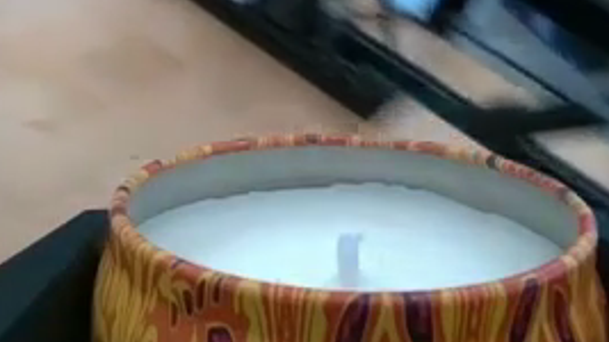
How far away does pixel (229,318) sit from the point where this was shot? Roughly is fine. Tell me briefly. Pixel (229,318) sits about 0.07 m away.
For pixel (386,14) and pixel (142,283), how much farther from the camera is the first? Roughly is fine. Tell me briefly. Around 0.53 m, I think.
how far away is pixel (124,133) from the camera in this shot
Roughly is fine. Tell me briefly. About 0.42 m.
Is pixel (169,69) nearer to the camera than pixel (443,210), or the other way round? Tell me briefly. Pixel (443,210) is nearer.
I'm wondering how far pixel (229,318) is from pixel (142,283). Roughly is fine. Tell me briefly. That's roughly 0.01 m.
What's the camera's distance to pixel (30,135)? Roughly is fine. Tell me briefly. I'd estimate 0.38 m.
